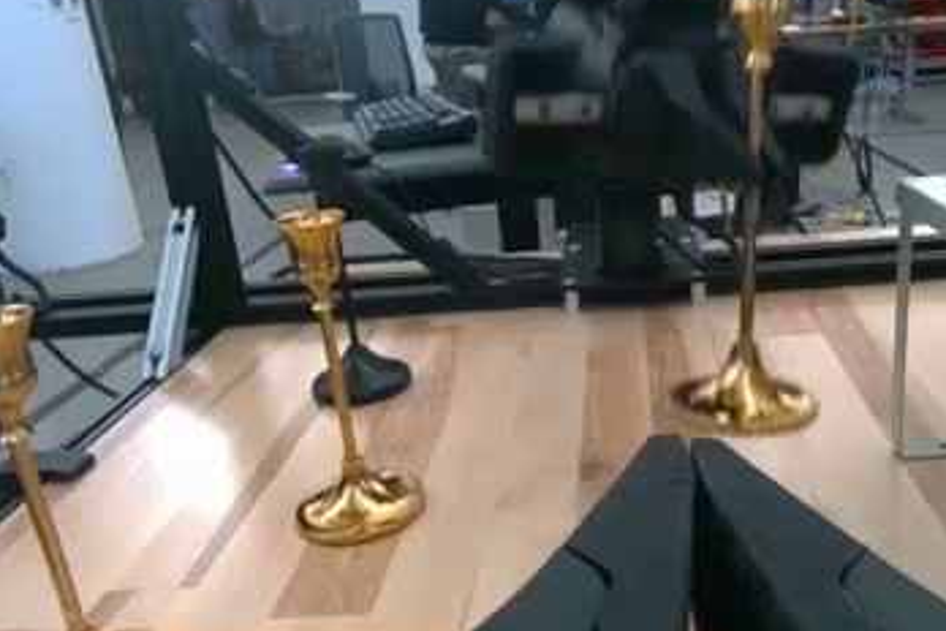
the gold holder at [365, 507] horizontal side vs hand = left
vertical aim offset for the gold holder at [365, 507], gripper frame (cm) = down by 19
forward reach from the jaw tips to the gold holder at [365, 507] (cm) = 30
